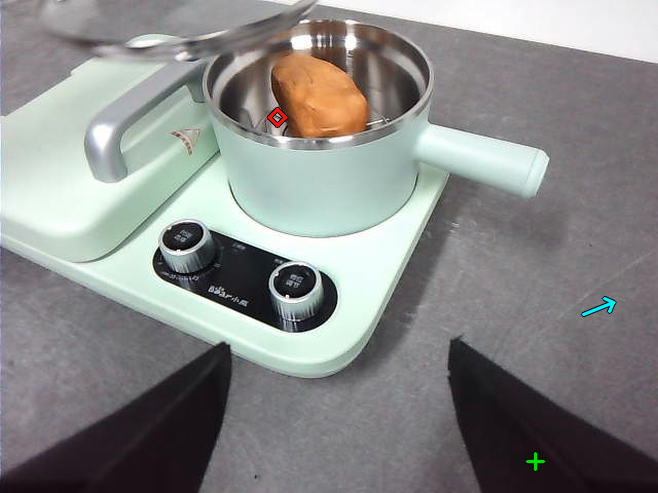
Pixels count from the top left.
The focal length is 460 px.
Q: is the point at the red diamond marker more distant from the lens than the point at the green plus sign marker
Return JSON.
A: {"answer": true}
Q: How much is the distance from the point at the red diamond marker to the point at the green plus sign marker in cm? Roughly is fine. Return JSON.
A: {"answer_cm": 34}
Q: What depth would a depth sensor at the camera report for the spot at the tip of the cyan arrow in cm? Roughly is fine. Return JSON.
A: {"answer_cm": 36}
